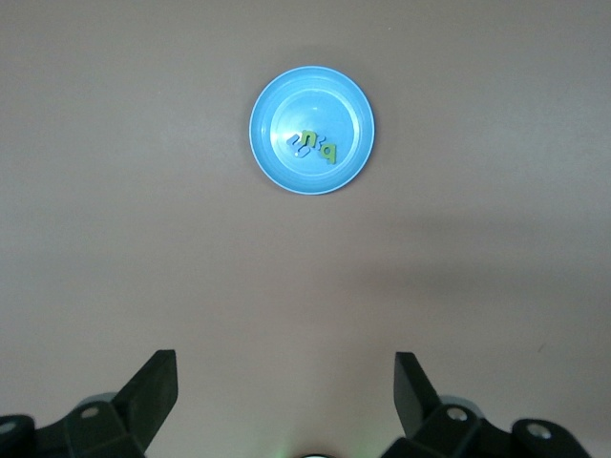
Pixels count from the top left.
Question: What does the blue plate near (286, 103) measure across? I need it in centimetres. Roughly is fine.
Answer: 20 centimetres

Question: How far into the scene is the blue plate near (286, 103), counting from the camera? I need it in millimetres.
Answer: 598 millimetres

